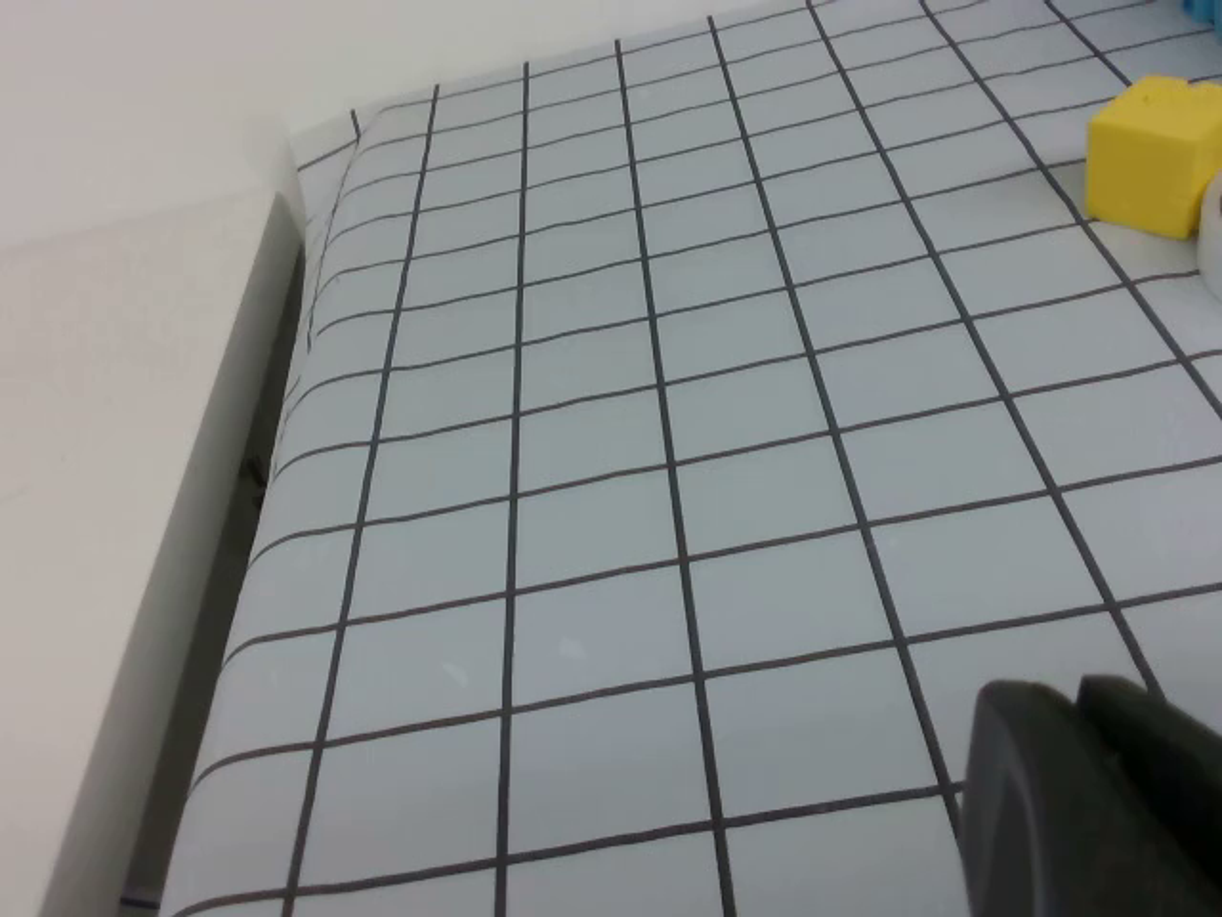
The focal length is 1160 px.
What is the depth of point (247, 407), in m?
0.52
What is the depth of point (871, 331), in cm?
37.1
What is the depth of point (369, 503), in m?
0.36
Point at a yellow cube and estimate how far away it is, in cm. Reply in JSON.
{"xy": [1156, 155], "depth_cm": 35.7}
